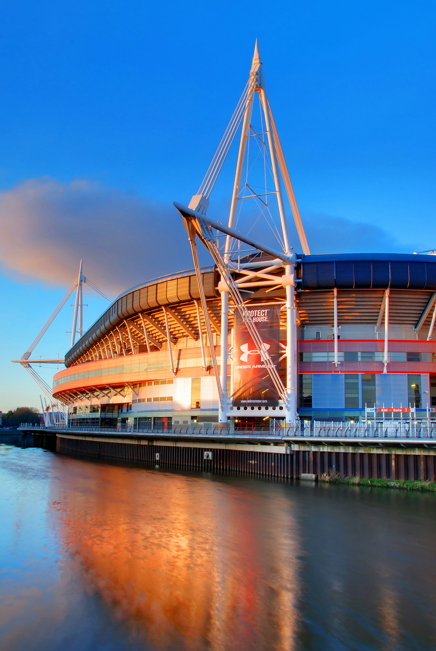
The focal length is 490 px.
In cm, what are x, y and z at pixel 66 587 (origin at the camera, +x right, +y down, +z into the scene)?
(-415, 718, 1325)

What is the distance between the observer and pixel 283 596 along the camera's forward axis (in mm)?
13112

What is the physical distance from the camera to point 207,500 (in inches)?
1069

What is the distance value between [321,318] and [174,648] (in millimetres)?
39474

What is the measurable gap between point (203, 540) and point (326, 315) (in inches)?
1229

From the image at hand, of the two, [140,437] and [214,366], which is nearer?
[214,366]

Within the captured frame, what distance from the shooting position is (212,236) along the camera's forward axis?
118 feet

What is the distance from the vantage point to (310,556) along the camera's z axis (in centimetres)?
1685

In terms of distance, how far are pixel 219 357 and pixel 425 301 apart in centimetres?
1992

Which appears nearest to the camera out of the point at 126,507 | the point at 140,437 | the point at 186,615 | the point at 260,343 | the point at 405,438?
the point at 186,615

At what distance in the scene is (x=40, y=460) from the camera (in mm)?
57461

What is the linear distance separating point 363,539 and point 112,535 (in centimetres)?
986

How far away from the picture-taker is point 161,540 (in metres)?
18.7

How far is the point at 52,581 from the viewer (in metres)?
13.7

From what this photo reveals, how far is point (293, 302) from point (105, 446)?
34197 millimetres

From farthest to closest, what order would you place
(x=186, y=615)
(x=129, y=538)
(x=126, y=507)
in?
1. (x=126, y=507)
2. (x=129, y=538)
3. (x=186, y=615)

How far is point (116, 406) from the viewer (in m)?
72.2

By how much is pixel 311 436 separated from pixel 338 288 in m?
15.2

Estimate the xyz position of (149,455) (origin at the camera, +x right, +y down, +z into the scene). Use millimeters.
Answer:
(-7168, 13614, 50873)

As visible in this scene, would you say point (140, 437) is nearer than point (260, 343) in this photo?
No

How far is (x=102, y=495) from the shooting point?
29001mm

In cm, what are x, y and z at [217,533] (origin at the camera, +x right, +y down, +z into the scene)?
(-1, 853, 1986)
